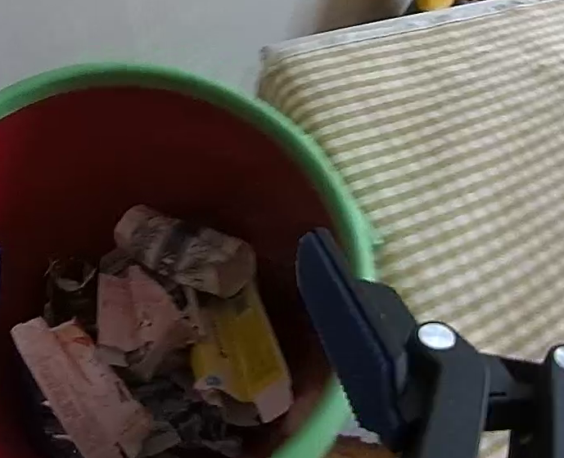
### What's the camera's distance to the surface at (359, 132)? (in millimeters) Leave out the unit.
290

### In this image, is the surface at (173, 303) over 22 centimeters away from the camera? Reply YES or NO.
YES.

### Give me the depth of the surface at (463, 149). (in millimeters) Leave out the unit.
290

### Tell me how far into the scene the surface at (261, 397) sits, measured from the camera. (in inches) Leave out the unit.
11.9

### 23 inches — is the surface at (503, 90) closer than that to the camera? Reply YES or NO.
YES.

